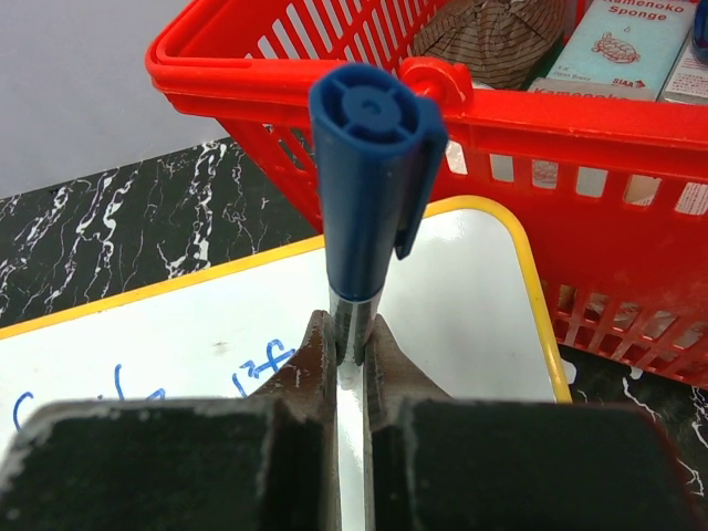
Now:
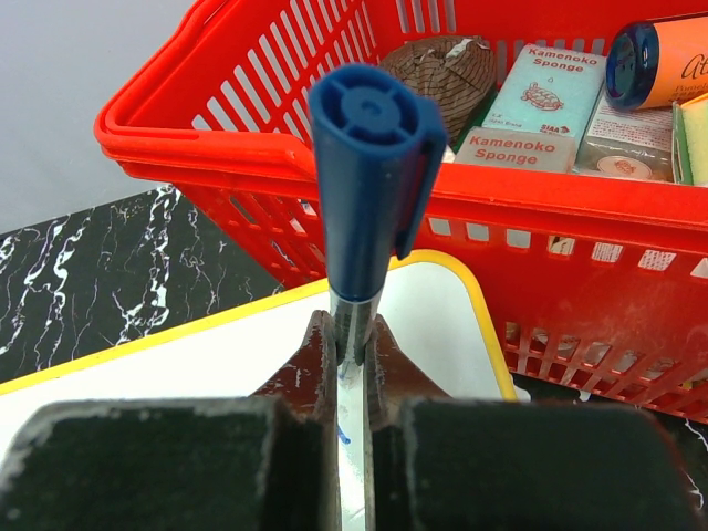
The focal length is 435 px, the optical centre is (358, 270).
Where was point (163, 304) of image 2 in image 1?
[205, 257]
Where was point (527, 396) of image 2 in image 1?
[572, 371]
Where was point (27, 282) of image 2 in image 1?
[78, 231]
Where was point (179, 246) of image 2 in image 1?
[222, 201]
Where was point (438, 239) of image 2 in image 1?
[497, 185]
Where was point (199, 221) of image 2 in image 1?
[243, 178]
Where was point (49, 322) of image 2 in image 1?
[98, 269]
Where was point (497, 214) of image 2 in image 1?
[574, 149]
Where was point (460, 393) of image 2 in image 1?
[511, 351]
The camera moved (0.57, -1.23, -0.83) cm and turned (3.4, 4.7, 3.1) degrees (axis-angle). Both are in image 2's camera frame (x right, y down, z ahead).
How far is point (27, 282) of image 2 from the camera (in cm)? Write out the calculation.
Same point in image 1: (78, 231)
Lens distortion: small
With the camera's turn undone = (78, 231) rotated by (-3.4, -4.7, -3.1) degrees = (24, 272)
Disparity in y = 272 - 282 = -10 px
Pixels from centre = 272 - 270 = 2 px
Depth = (focal length * move down - pixels from centre * move ahead) / disparity = (435 * (-1.23) - 2 * (-0.83)) / (-10) = (-535.05 - (-1.66)) / (-10) = -533.39 / (-10) = 53.3 cm
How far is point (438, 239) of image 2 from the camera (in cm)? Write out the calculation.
Same point in image 1: (497, 185)
Lens distortion: small
With the camera's turn undone = (497, 185) rotated by (-3.4, -4.7, -3.1) degrees = (454, 207)
Disparity in y = 207 - 239 = -32 px
Pixels from centre = 207 - 270 = -63 px
Depth = (focal length * move down - pixels from centre * move ahead) / disparity = (435 * (-1.23) - (-63) * (-0.83)) / (-32) = (-535.05 - 52.29) / (-32) = -587.34 / (-32) = 18.4 cm
